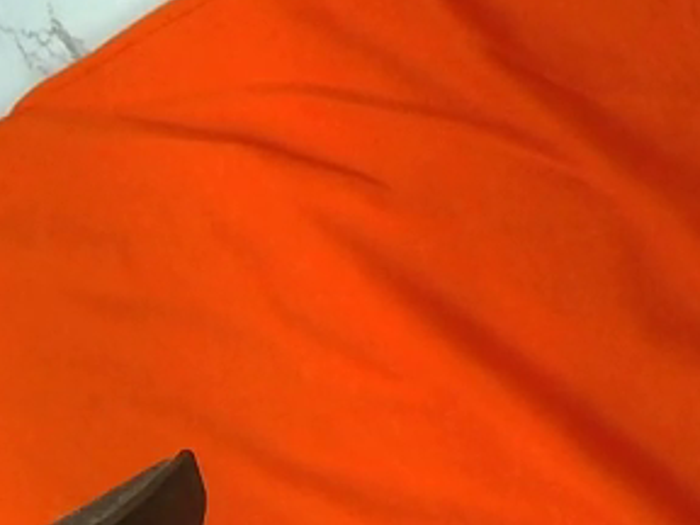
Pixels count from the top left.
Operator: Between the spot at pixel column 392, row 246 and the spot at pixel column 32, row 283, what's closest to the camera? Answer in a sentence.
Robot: From the camera's viewpoint, the closer of the spot at pixel column 392, row 246 and the spot at pixel column 32, row 283 is the spot at pixel column 392, row 246.
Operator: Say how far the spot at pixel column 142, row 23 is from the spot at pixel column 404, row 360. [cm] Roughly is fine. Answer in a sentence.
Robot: The spot at pixel column 142, row 23 and the spot at pixel column 404, row 360 sit about 15 centimetres from each other.
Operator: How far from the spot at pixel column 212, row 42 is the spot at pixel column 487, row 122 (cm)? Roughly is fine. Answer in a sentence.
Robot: The vector from the spot at pixel column 487, row 122 to the spot at pixel column 212, row 42 has a length of 10 centimetres.
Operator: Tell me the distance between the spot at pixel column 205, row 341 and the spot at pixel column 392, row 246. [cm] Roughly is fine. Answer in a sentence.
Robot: The actual distance between the spot at pixel column 205, row 341 and the spot at pixel column 392, row 246 is close to 9 centimetres.
